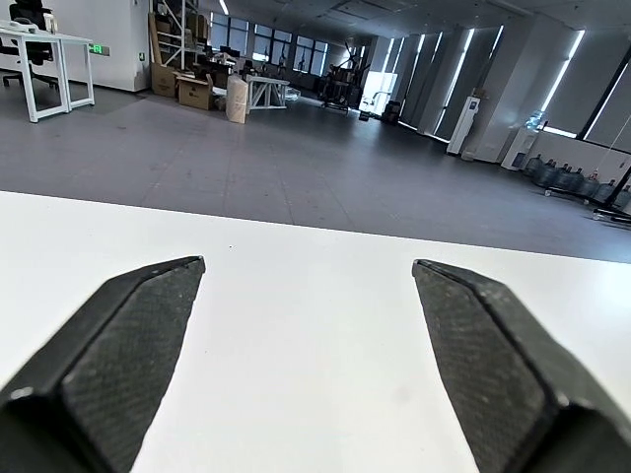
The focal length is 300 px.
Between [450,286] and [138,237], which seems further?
[138,237]

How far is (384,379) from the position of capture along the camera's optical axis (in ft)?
0.742

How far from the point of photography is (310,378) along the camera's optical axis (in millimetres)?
212

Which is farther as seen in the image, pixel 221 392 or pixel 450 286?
pixel 221 392

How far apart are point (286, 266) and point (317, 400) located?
156 millimetres

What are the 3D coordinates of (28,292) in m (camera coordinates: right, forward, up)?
(-0.217, 0.223, -0.030)

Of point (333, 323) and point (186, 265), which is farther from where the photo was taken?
point (333, 323)

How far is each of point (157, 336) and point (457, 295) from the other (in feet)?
0.238

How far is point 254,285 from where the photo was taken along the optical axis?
0.946 ft

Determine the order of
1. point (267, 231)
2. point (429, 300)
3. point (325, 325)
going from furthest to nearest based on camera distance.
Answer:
point (267, 231), point (325, 325), point (429, 300)

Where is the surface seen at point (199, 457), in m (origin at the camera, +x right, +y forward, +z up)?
(-0.061, 0.157, -0.108)

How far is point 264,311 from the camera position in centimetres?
26.1

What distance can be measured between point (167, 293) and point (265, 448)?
0.135 metres

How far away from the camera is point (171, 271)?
0.261ft

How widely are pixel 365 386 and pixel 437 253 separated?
11.06 inches

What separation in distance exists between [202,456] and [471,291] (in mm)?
164

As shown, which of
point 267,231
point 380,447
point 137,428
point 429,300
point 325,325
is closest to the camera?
point 137,428

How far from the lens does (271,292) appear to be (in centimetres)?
28.5

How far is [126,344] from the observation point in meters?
0.060

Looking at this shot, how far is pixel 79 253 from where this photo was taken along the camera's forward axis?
0.892 feet

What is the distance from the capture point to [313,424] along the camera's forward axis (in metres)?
0.184

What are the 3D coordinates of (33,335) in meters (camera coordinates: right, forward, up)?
(-0.186, 0.194, -0.055)

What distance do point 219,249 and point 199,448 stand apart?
0.670ft
